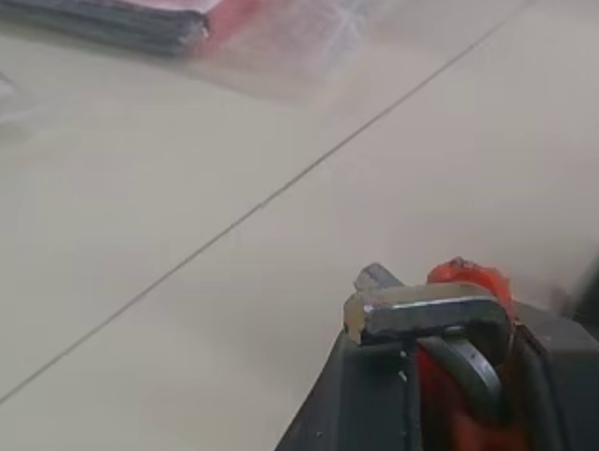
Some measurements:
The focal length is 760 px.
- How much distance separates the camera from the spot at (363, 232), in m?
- The spot at (363, 232) sits about 0.370 m away.
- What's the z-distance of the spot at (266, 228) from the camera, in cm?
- Maybe 37.2 cm.
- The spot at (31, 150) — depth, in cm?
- I'd say 43.0 cm.
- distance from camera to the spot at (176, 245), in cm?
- 36.2 cm, roughly.
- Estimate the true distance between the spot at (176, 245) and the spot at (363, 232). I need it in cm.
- ~8.8 cm
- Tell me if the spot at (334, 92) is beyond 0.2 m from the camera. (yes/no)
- yes
